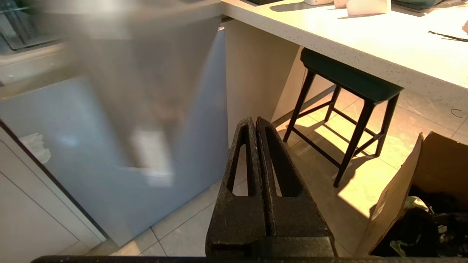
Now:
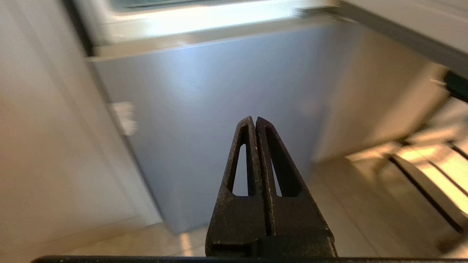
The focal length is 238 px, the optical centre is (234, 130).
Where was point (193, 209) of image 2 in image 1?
[132, 217]
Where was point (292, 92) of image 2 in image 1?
[187, 93]
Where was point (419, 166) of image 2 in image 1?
[313, 128]
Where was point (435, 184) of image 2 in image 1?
[326, 138]
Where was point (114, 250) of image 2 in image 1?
out of view
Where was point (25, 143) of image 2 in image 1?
out of view
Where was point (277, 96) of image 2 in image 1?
[175, 99]
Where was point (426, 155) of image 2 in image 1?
[317, 119]
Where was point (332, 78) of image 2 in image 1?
[217, 76]
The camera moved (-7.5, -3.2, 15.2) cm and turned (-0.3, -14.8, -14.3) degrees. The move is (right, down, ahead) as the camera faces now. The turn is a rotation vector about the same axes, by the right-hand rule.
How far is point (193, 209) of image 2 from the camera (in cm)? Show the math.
Match in image 1: (132, 217)
Lens distortion: small
With the camera's turn undone = (132, 217) rotated by (0.3, 14.8, 14.3) degrees = (182, 190)
Shift in y = 190 − 209 = -19 px
Pixels from centre = 190 − 130 = 60 px
Depth = (focal length × move down − pixels from centre × move ahead) / shift = (238 × (-3.2) − 60 × 15.2) / (-19) = (-761.6 − 912) / (-19) = -1673.6 / (-19) = 88.1 cm
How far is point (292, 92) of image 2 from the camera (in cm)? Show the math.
Match in image 1: (187, 93)
Lens distortion: small
With the camera's turn undone = (187, 93) rotated by (0.3, 14.8, 14.3) degrees = (259, 89)
Shift in x = 259 − 292 = -33 px
Pixels from centre = 259 − 234 = 25 px
Depth = (focal length × move right − pixels from centre × move ahead) / shift = (238 × (-7.5) − 25 × 15.2) / (-33) = (-1785 − 380) / (-33) = -2165 / (-33) = 65.6 cm
